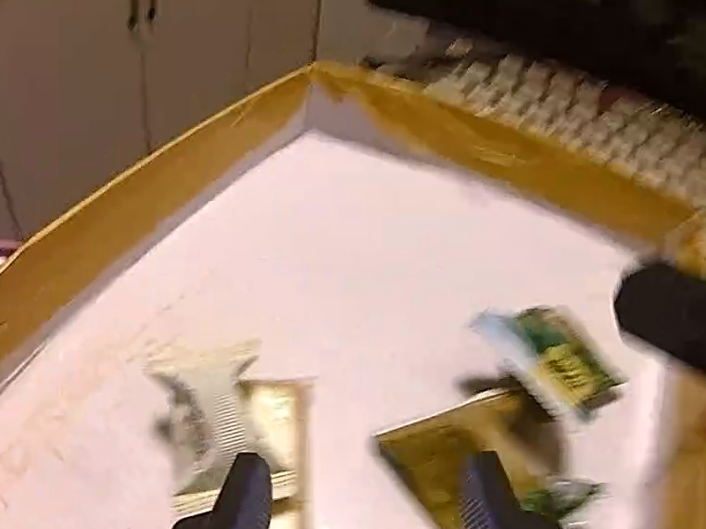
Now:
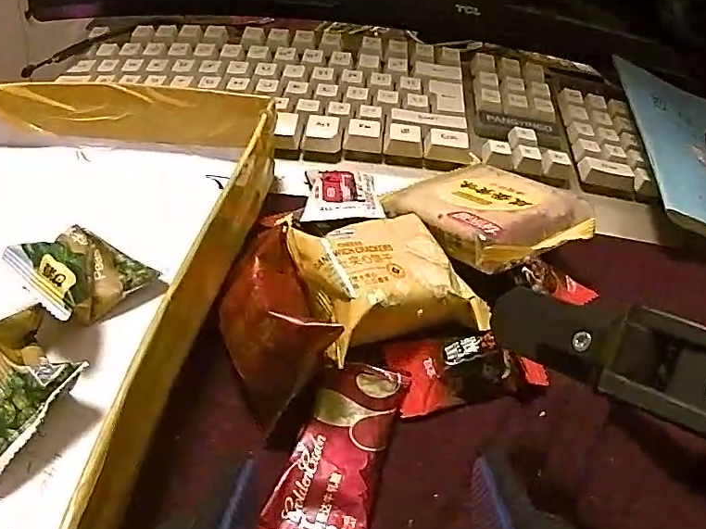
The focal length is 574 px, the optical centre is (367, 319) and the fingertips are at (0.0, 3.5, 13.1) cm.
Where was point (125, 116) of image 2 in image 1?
[528, 165]
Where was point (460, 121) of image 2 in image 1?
out of view
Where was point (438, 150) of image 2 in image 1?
out of view
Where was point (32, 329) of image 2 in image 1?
[513, 424]
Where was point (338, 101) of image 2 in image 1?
out of view
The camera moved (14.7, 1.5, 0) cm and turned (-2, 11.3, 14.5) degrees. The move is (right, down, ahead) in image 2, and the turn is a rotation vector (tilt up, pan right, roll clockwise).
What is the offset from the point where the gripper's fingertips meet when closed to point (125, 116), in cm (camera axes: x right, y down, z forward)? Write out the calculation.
Same point in image 1: (528, 165)
Lens distortion: too large to triangulate
Depth ≈ 29.9 cm
Right of the camera ≈ -14.2 cm
Down from the camera ≈ -11.9 cm
Offset = (right, down, depth) − fingertips = (-14.2, -11.9, 29.9) − (0.0, 3.5, 13.1) = (-14.2, -15.4, 16.8) cm
Would the fingertips close on that exact spot? no
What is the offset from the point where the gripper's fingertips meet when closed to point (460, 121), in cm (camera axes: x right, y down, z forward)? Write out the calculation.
Same point in image 1: out of view, so can't triangulate
Depth ≈ 33.2 cm
Right of the camera ≈ 5.7 cm
Down from the camera ≈ -12.1 cm
Offset = (right, down, depth) − fingertips = (5.7, -12.1, 33.2) − (0.0, 3.5, 13.1) = (5.7, -15.6, 20.1) cm
Would the fingertips close on that exact spot? no
